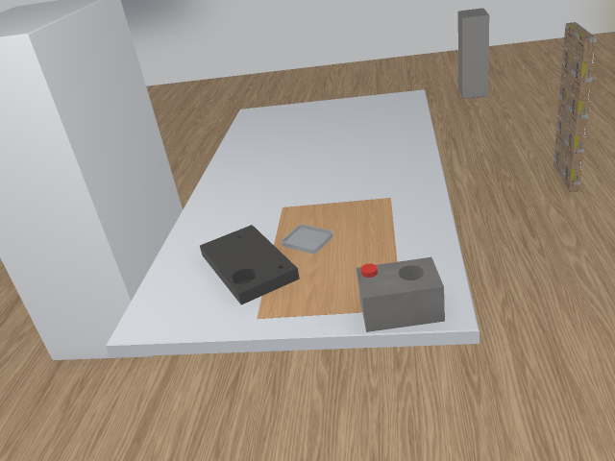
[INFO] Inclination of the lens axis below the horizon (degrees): 31
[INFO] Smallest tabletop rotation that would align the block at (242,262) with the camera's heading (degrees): 24
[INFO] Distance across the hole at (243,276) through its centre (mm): 47
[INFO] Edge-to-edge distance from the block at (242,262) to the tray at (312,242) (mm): 27
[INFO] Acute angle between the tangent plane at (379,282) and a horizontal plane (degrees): 0
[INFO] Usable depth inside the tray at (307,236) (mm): 8
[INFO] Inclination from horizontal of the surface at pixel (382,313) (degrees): 90
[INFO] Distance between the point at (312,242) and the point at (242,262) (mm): 155
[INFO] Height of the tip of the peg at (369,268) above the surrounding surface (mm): 9
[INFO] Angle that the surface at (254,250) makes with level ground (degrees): 0
